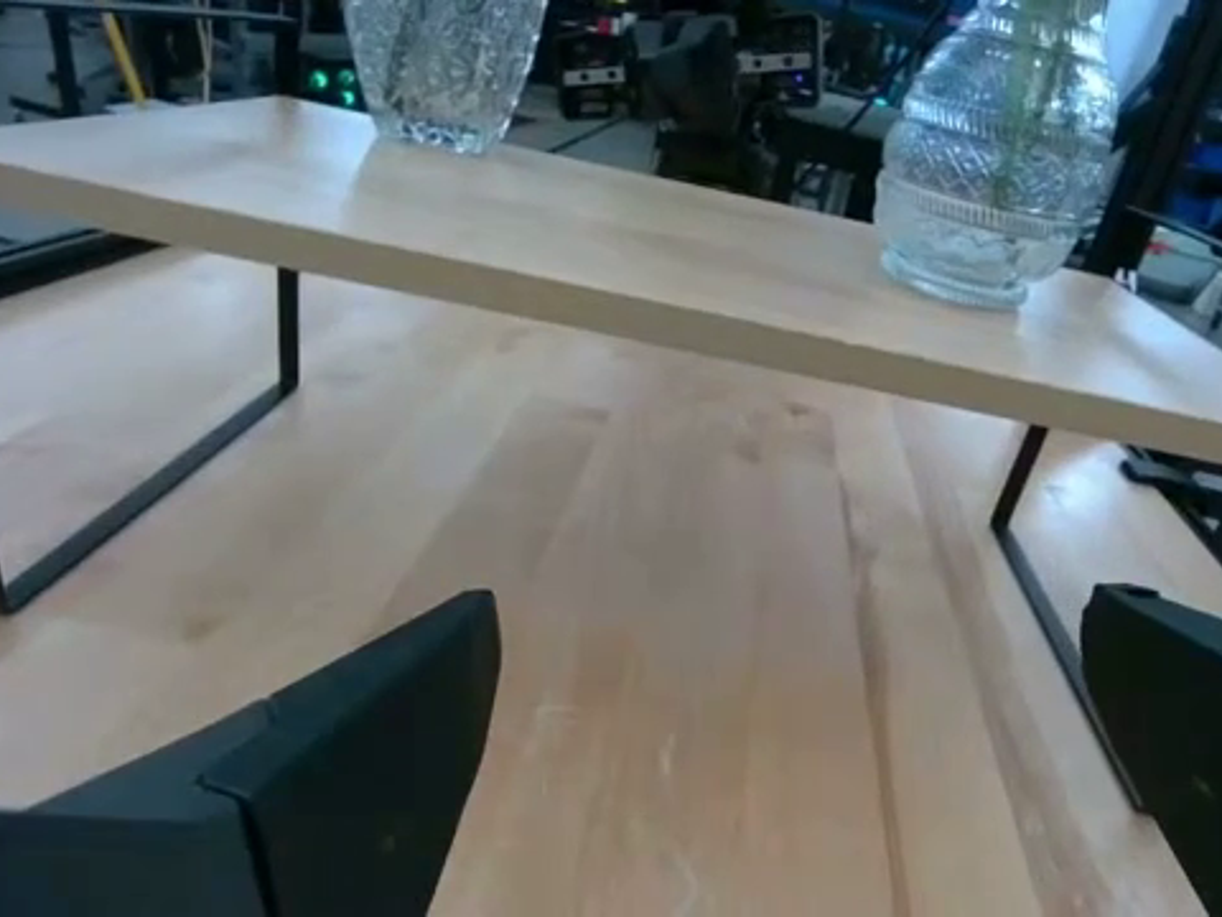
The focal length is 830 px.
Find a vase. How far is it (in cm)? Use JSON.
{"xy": [996, 149], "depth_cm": 26.8}
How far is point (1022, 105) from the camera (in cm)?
26.4
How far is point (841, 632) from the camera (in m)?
0.351
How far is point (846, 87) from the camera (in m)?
1.228
